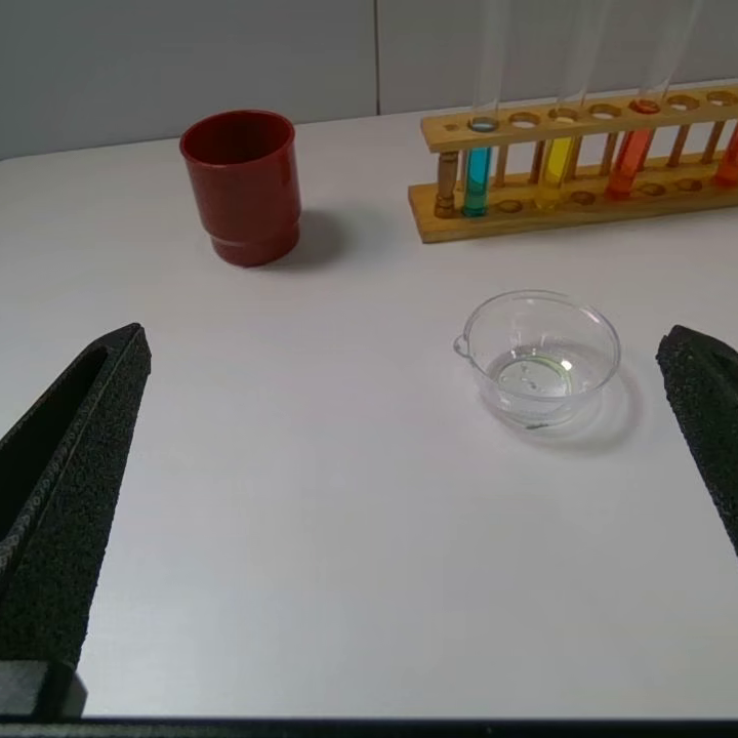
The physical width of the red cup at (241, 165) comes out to 7 cm.
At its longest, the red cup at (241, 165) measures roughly 12 cm.
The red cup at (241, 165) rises 9 cm from the tabletop.
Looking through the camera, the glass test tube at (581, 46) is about 62 cm away.
